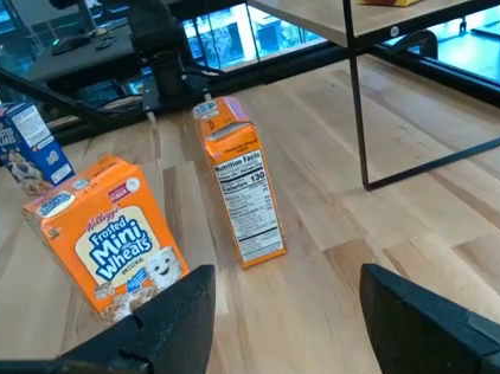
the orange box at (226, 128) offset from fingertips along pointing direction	7 inches
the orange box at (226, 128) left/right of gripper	left
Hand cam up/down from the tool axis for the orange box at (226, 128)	up
